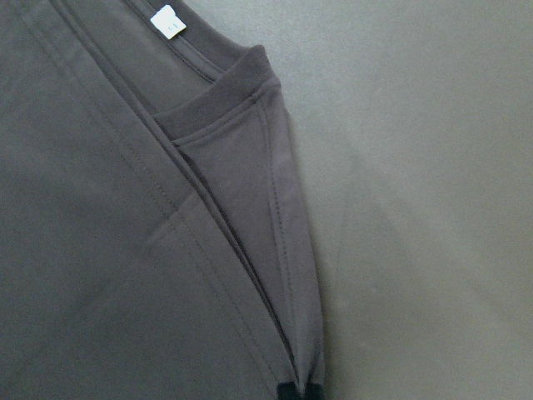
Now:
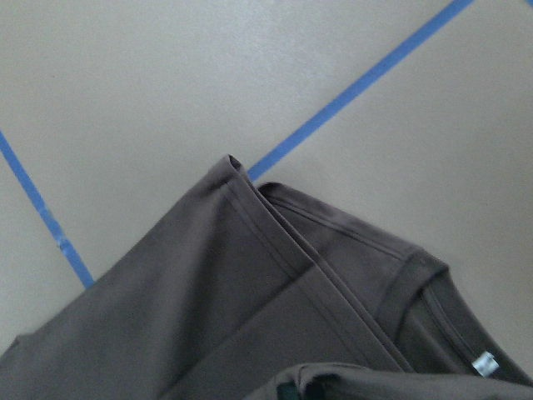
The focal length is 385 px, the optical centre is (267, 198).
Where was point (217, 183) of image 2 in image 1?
out of view
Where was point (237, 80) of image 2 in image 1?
out of view
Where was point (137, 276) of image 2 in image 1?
out of view
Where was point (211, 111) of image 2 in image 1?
out of view
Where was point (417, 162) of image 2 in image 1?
out of view
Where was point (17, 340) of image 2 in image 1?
out of view
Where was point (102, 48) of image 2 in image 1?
out of view
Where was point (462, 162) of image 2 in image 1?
out of view
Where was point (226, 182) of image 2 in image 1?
out of view
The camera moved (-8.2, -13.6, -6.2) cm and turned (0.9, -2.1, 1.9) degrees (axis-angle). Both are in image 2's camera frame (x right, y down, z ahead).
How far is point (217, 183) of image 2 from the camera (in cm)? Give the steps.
In image 1: out of view, so can't triangulate
Depth ≈ 29.8 cm
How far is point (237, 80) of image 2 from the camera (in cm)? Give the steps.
In image 1: out of view, so can't triangulate
Depth ≈ 30.9 cm
